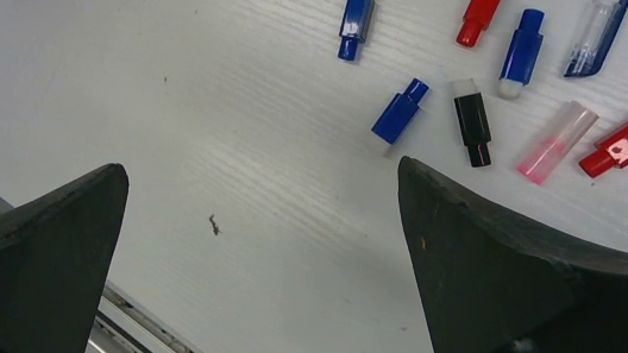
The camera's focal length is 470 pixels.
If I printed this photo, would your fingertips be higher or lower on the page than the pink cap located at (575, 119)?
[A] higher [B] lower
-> [B] lower
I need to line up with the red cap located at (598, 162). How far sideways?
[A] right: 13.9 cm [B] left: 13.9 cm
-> [A] right: 13.9 cm
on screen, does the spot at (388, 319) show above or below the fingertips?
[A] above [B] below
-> [B] below
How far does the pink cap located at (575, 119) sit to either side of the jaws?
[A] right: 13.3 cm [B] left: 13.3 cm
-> [A] right: 13.3 cm
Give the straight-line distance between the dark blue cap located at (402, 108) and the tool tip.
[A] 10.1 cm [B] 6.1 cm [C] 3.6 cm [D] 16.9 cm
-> [A] 10.1 cm
